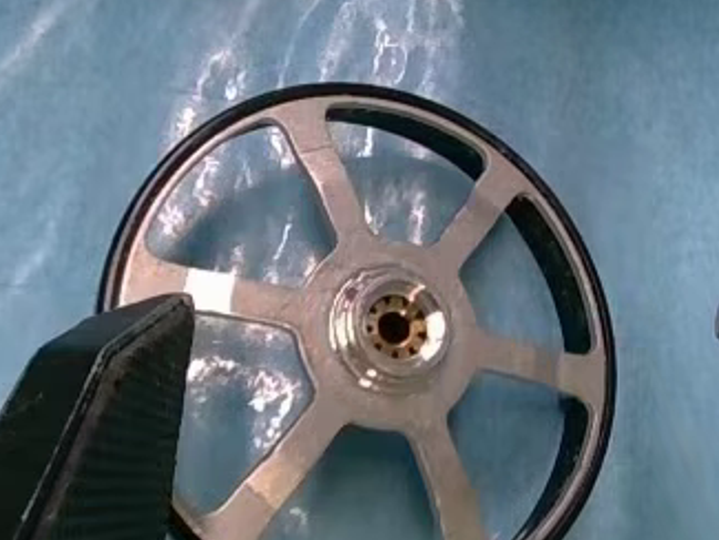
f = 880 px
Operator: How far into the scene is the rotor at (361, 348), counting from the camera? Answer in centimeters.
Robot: Somewhere near 12.5 centimeters.
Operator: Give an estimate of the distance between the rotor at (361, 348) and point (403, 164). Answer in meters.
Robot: 0.046 meters or so.
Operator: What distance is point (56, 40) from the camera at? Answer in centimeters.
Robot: 16.1 centimeters or so.
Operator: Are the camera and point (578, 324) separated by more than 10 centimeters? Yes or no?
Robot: yes
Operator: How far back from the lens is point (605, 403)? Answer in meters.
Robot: About 0.134 meters.
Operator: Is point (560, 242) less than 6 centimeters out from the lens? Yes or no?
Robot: no
